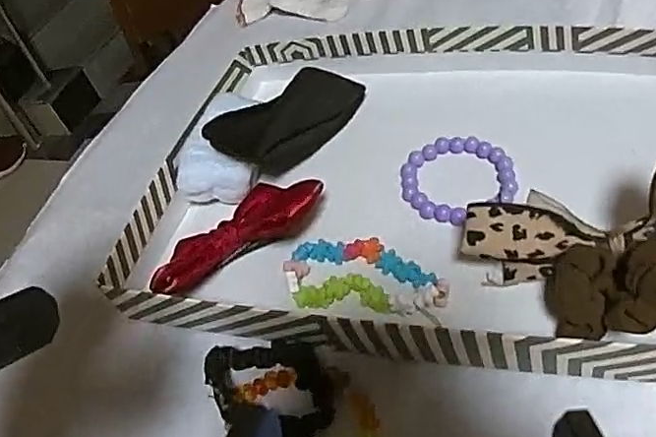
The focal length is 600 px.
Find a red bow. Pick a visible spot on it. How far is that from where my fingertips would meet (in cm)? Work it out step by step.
Where the fingertips would meet: at (414, 432), depth ≈ 12.9 cm
Red bow: at (269, 212), depth ≈ 32.4 cm
Forward = object depth - fingertip depth = 32.4 - 12.9 = 19.5 cm
Right of the fingertips ≈ -7.8 cm
Down from the fingertips ≈ -6.6 cm
Straight-line distance = sqrt(forward^2 + right^2 + down^2) = sqrt(19.5^2 + (-7.8)^2 + (-6.6)^2) = 22.0 cm
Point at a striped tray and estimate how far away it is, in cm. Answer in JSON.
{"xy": [532, 43], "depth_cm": 37.5}
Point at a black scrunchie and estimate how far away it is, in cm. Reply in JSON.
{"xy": [297, 358], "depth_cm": 28.8}
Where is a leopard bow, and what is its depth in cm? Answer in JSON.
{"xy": [603, 279], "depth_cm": 25.9}
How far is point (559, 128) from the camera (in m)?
0.355
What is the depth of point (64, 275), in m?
0.383
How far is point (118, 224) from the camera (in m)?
0.399
